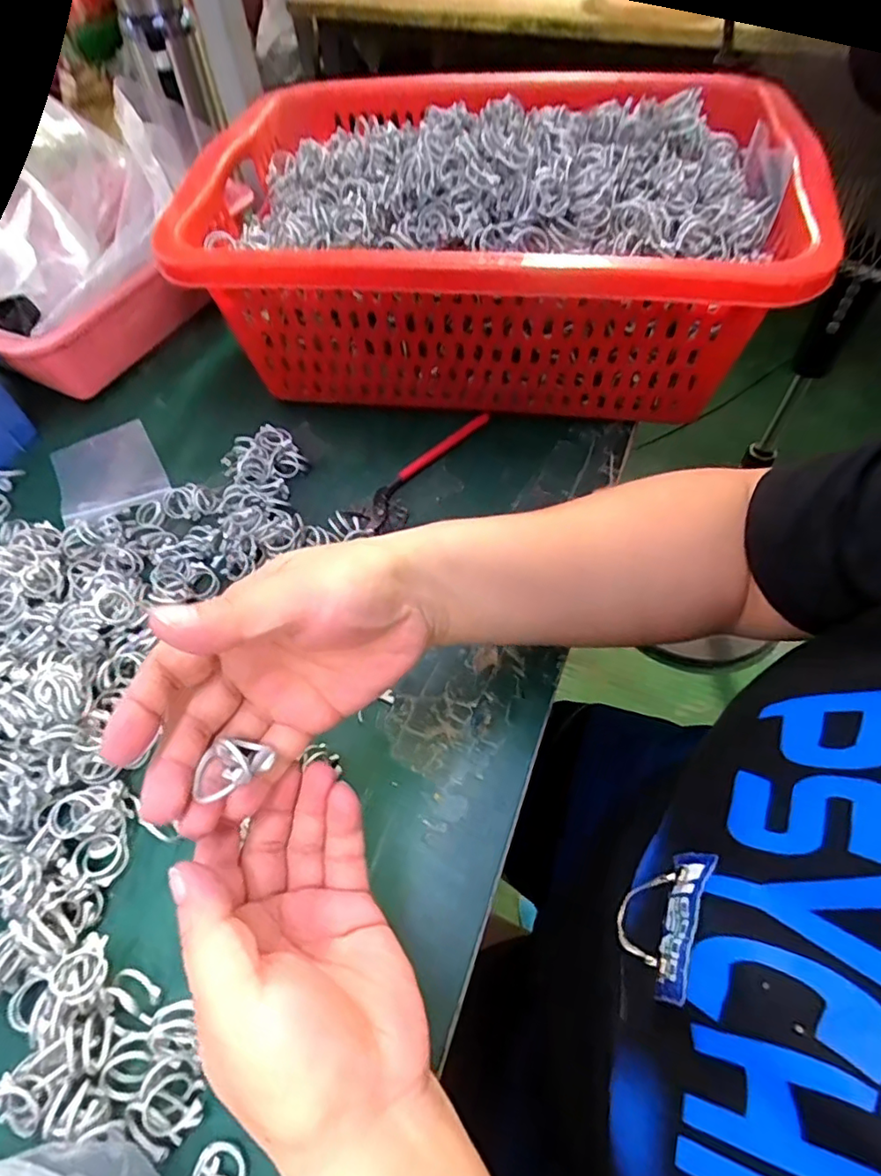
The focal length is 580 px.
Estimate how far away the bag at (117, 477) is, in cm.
49.6
